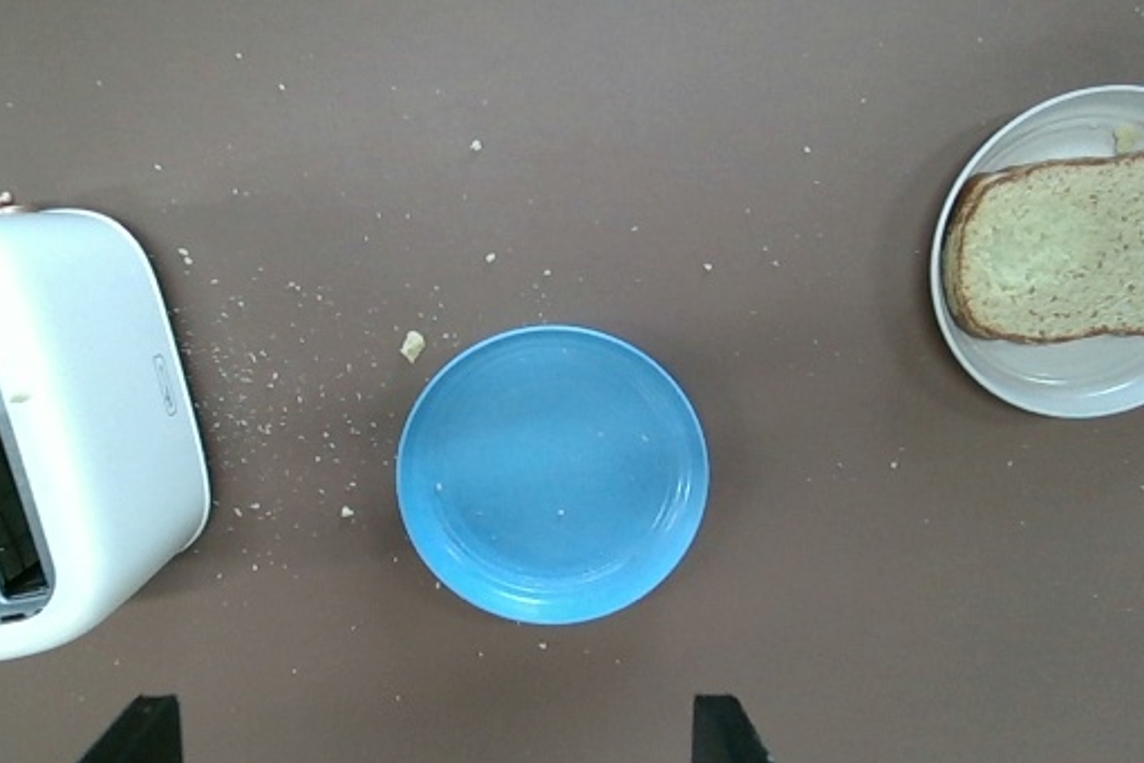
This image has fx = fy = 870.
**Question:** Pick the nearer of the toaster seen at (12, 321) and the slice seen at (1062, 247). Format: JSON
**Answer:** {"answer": "toaster"}

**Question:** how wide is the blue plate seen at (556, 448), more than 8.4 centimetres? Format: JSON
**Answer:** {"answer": true}

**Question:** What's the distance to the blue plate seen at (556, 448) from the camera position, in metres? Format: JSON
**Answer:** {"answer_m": 0.563}

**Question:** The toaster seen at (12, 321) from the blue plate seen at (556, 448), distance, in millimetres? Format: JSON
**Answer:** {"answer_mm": 318}

